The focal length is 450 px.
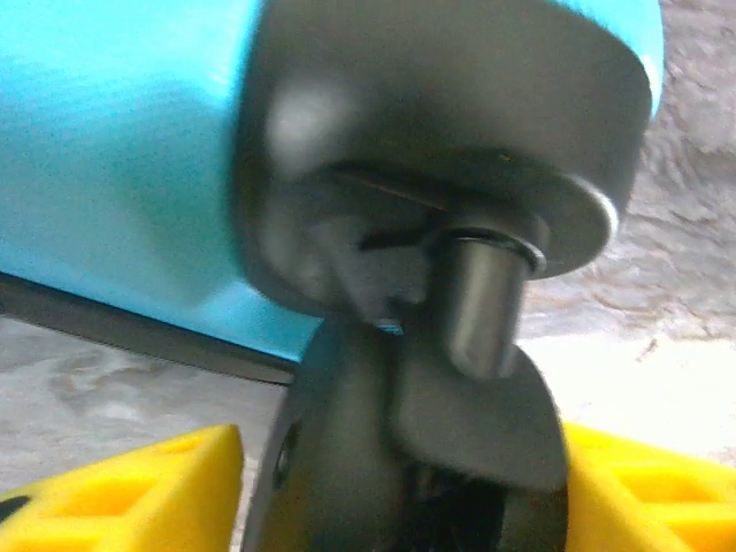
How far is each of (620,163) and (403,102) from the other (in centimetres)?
4.0

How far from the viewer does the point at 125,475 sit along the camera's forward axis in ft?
0.229

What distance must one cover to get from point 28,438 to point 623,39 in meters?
0.277

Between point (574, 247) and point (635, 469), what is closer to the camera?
point (635, 469)

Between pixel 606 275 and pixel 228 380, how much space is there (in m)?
0.252

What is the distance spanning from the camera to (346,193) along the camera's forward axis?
0.253ft

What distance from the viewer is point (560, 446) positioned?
0.231ft

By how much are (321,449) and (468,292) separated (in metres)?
0.034

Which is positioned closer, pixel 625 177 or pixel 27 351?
pixel 625 177

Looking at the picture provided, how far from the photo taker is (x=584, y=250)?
0.295 ft

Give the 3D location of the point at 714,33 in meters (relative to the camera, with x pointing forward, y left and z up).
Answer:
(0.411, -0.313, 0.223)

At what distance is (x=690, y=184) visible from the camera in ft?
1.140

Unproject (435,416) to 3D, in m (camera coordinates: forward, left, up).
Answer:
(0.066, -0.009, -0.020)

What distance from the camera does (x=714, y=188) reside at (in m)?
0.351

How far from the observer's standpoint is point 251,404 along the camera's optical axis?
238 mm

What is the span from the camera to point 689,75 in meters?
0.387

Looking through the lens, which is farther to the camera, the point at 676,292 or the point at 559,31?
the point at 676,292
